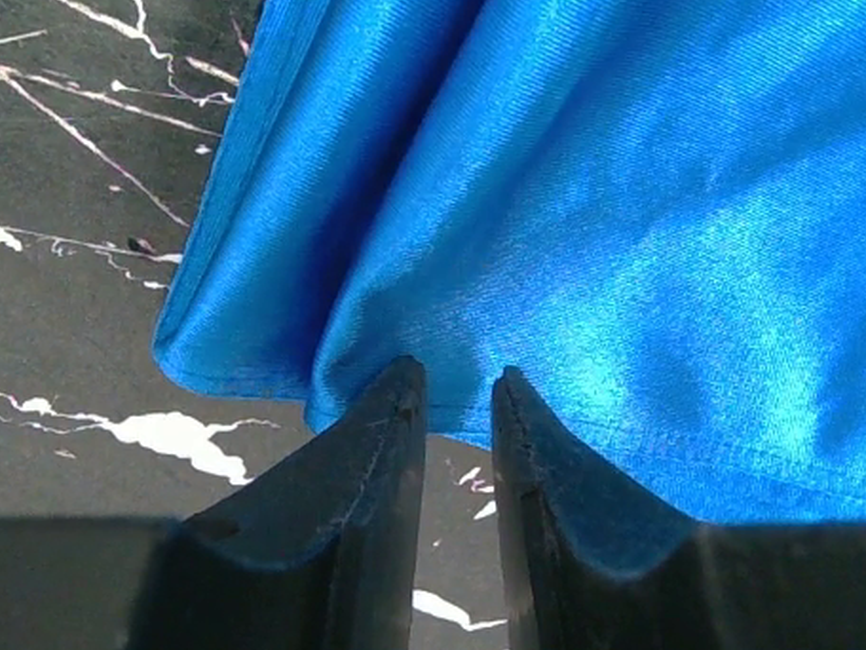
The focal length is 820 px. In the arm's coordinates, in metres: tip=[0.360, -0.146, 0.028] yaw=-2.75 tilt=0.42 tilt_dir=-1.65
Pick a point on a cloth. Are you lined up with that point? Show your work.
Cloth: at (758, 116)
Going straight down, the gripper lands at: (443, 340)
Offset right in the picture ≈ 0.060 m
Offset up in the picture ≈ 0.040 m
Picture right, in the arm's axes = (cos(yaw), sin(yaw)) = (cos(-2.75), sin(-2.75)) = (-0.924, -0.382)
Picture up, in the arm's axes = (-sin(yaw), cos(yaw)) = (0.382, -0.924)
Move = offset right * picture right + offset up * picture up = 0.060 * (-0.924, -0.382) + 0.040 * (0.382, -0.924) = (-0.040, -0.060) m
New position = tip + move = (0.360, -0.146) + (-0.040, -0.060) = (0.320, -0.206) m
Length of the move = sqrt((-0.040)^2 + (-0.060)^2) = 0.072 m
Lined up (within 0.02 m)? 0.072 >= 0.02, so no
